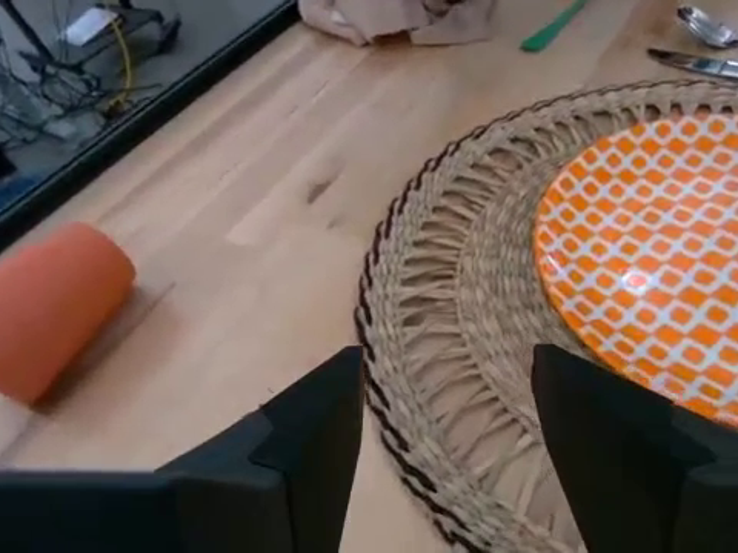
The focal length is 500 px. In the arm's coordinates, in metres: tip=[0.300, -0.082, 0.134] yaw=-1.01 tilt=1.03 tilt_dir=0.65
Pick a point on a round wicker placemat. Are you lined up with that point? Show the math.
Round wicker placemat: pixel (455, 315)
Spot straight below the gripper: (474, 522)
Offset right in the picture ≈ -0.001 m
Offset up in the picture ≈ 0.111 m
Picture right, in the arm's axes = (cos(yaw), sin(yaw)) = (cos(-1.01), sin(-1.01)) = (0.532, -0.847)
Picture up, in the arm's axes = (-sin(yaw), cos(yaw)) = (0.847, 0.532)
Move = offset right * picture right + offset up * picture up = -0.001 * (0.532, -0.847) + 0.111 * (0.847, 0.532) = (0.093, 0.060) m
Goal = tip + move = (0.300, -0.082) + (0.093, 0.060) = (0.393, -0.022) m
Length of the move = sqrt(0.093^2 + 0.060^2) = 0.111 m
Lined up (within 0.02 m)? 0.111 >= 0.02, so no
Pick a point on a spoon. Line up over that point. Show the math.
Spoon: pixel (715, 36)
Spot straight below the gripper: (474, 522)
Offset right in the picture ≈ 0.231 m
Offset up in the picture ≈ 0.359 m
Picture right, in the arm's axes = (cos(yaw), sin(yaw)) = (cos(-1.01), sin(-1.01)) = (0.532, -0.847)
Picture up, in the arm's axes = (-sin(yaw), cos(yaw)) = (0.847, 0.532)
Move = offset right * picture right + offset up * picture up = 0.231 * (0.532, -0.847) + 0.359 * (0.847, 0.532) = (0.427, -0.005) m
Goal = tip + move = (0.300, -0.082) + (0.427, -0.005) = (0.727, -0.087) m
Length of the move = sqrt(0.427^2 + (-0.005)^2) = 0.427 m
Lined up before moving (within 0.02 m)? 0.427 >= 0.02, so no
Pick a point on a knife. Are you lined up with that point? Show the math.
Knife: pixel (723, 68)
Spot straight below the gripper: (474, 522)
Offset right in the picture ≈ 0.223 m
Offset up in the picture ≈ 0.318 m
Picture right, in the arm's axes = (cos(yaw), sin(yaw)) = (cos(-1.01), sin(-1.01)) = (0.532, -0.847)
Picture up, in the arm's axes = (-sin(yaw), cos(yaw)) = (0.847, 0.532)
Move = offset right * picture right + offset up * picture up = 0.223 * (0.532, -0.847) + 0.318 * (0.847, 0.532) = (0.388, -0.020) m
Goal = tip + move = (0.300, -0.082) + (0.388, -0.020) = (0.688, -0.102) m
Length of the move = sqrt(0.388^2 + (-0.020)^2) = 0.389 m
Lined up (within 0.02 m)? 0.389 >= 0.02, so no
